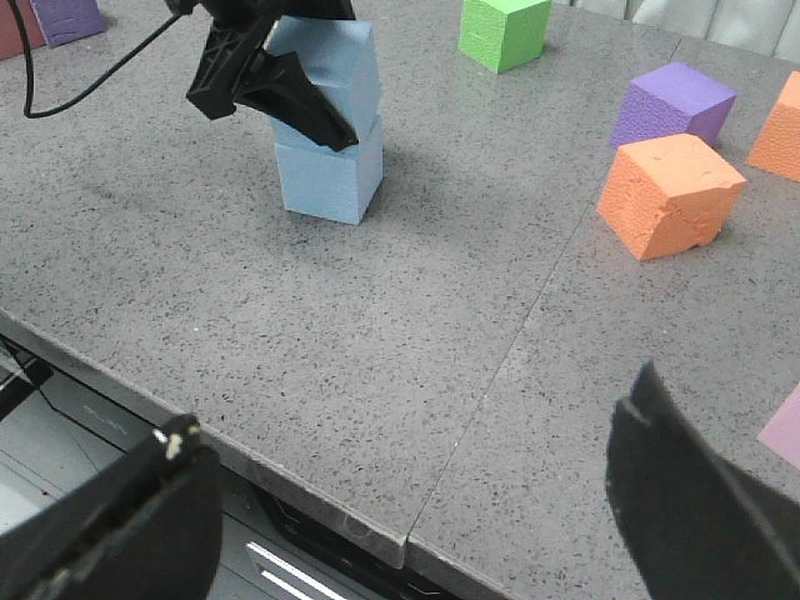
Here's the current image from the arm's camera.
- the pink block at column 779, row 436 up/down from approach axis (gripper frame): down by 12.5 cm
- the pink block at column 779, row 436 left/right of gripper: right
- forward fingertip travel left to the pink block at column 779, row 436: 19.1 cm
